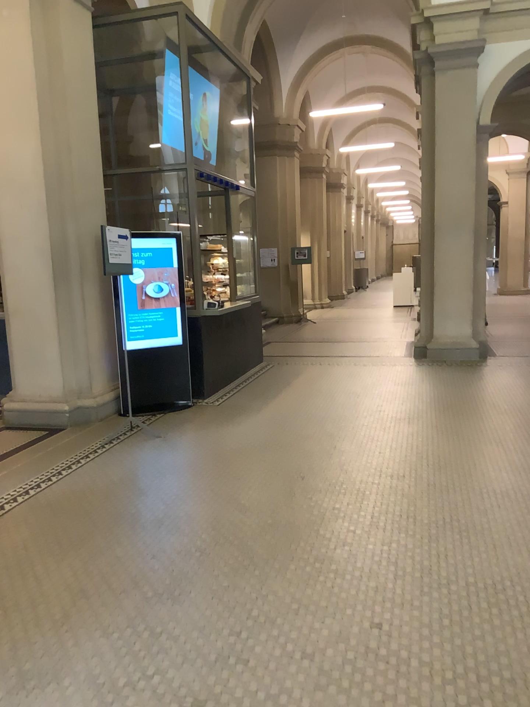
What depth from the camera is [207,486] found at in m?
3.92

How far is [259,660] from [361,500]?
156 centimetres

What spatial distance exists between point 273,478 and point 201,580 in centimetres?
132

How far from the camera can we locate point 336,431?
16.4 feet

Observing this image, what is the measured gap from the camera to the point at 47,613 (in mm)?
2561

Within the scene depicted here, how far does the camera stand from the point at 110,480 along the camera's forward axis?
160 inches

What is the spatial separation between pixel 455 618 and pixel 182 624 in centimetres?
112

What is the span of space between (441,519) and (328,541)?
69 cm

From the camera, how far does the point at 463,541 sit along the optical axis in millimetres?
3043

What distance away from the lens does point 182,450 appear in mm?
4672

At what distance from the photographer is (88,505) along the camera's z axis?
12.0ft

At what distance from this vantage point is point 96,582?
2.77 m

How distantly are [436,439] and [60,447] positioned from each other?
3051 mm

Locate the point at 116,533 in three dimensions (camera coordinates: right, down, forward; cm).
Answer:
(-84, 101, 327)

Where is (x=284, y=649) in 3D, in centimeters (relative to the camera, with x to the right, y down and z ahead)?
(7, 114, 226)

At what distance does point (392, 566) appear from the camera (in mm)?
2830

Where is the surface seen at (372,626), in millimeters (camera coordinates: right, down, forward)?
(429, 1109, 2367)
